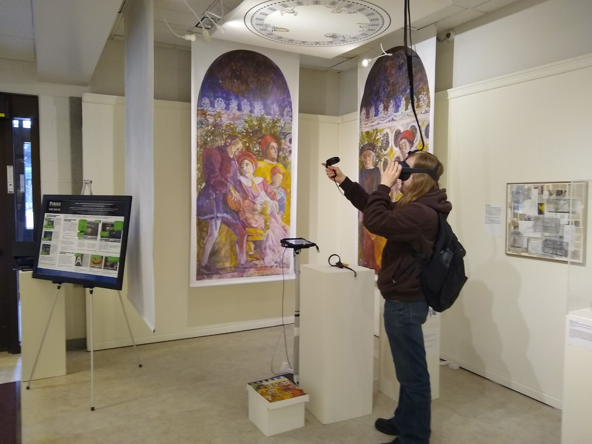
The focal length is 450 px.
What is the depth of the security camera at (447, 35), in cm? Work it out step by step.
Edges: (436, 38), (455, 34)
Actual span ≈ 16.7 cm
Apparent span = √((455 - 436)² + (38 - 34)²) = 19 px
Distance from the camera = focal length × actual span / apparent span = 450 × 16.7 / 19 = 395.5 cm
